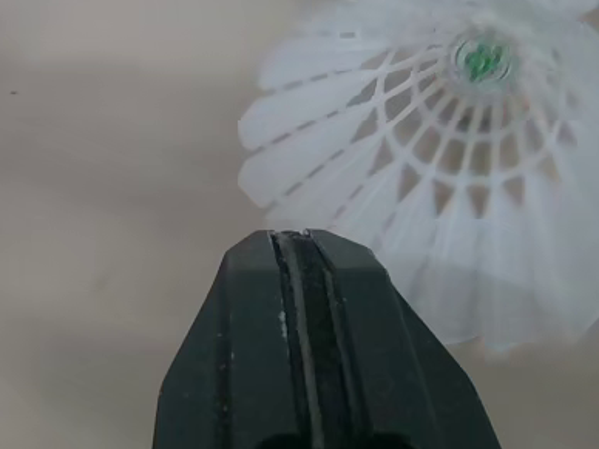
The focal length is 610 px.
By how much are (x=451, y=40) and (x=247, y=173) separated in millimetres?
59

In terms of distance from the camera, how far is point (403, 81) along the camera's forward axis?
14.9 centimetres

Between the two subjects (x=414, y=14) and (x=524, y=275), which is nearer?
(x=524, y=275)

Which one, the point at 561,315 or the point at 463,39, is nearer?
the point at 561,315

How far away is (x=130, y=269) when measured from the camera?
0.438ft

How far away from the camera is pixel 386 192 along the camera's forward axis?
0.138 metres

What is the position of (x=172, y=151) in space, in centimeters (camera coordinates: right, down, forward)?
(-3.3, -1.9, 15.5)

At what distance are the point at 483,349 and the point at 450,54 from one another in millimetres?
74

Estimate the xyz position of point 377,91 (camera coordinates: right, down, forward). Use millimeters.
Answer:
(19, -32, 149)

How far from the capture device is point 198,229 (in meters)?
0.139

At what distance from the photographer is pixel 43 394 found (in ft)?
0.382

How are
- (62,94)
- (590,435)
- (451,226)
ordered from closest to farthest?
1. (590,435)
2. (451,226)
3. (62,94)

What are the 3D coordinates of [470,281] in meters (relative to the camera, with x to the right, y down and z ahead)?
(0.032, 0.011, 0.119)

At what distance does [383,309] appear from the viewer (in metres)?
0.072

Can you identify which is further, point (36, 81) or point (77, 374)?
point (36, 81)

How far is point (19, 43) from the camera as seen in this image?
209 mm

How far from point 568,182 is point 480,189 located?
0.016 m

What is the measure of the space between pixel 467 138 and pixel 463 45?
0.025 metres

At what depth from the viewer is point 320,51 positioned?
15.6cm

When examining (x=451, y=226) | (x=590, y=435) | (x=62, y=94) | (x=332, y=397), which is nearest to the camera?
(x=332, y=397)

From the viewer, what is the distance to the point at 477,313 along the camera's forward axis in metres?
0.113

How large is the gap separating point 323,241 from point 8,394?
75mm

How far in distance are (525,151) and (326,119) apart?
1.78 inches
